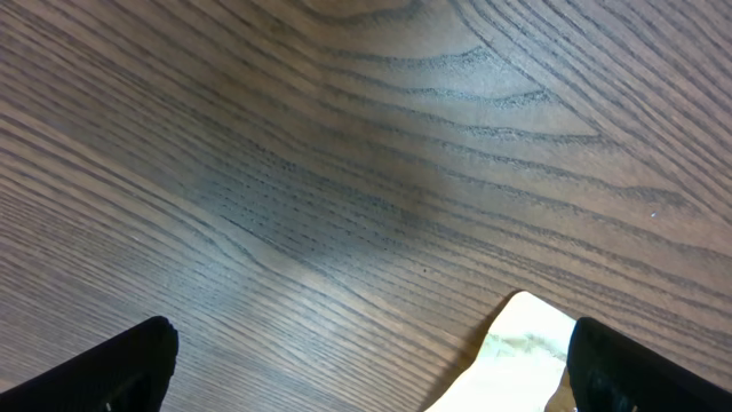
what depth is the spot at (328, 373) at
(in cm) 21.2
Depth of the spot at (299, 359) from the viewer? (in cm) 20.8
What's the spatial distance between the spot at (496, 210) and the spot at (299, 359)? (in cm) 13.5
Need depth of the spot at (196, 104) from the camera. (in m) 0.157
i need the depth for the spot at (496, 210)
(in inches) 6.9
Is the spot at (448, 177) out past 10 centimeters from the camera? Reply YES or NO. YES
